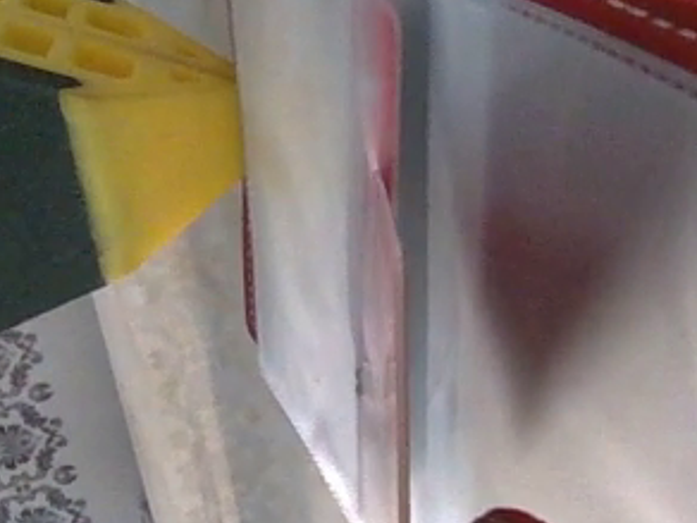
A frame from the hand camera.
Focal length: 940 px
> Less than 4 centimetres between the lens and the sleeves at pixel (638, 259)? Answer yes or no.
no
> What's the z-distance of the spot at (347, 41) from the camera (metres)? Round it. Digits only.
0.12
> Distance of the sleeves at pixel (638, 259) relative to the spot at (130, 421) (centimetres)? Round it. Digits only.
50
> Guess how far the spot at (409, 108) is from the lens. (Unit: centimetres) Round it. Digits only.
11
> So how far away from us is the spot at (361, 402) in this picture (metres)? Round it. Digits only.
0.14
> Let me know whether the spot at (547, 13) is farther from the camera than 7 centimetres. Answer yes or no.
yes
